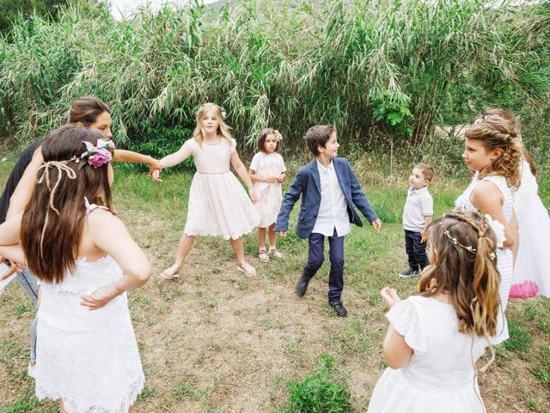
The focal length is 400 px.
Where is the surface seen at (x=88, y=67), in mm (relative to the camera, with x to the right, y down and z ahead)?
(-3475, -2580, 7477)

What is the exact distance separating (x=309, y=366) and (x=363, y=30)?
5256mm

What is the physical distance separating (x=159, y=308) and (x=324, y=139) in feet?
6.53

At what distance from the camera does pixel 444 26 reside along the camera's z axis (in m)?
6.06

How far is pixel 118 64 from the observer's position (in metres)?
7.18

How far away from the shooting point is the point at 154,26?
6.99 m

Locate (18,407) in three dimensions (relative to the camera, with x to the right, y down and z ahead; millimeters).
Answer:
(-1515, 1185, 2375)

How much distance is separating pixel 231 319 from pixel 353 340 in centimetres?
100

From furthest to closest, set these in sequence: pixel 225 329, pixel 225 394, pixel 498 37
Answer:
pixel 498 37
pixel 225 329
pixel 225 394

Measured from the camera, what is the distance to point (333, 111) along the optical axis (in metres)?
6.75

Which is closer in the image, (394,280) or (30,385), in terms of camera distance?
(30,385)

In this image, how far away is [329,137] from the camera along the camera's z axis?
316cm

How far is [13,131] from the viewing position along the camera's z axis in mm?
9500

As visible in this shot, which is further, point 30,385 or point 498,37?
point 498,37

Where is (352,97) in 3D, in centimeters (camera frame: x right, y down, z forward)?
(129, -181, 669)

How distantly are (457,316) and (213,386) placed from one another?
1.72 meters

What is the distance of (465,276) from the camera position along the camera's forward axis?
4.70ft

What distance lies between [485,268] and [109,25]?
28.5 feet

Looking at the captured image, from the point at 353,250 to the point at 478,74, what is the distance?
407 cm

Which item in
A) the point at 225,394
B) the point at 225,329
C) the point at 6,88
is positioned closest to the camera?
the point at 225,394

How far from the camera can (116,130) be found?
7.47 m

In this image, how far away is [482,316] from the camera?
1.43 m

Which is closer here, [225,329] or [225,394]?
[225,394]
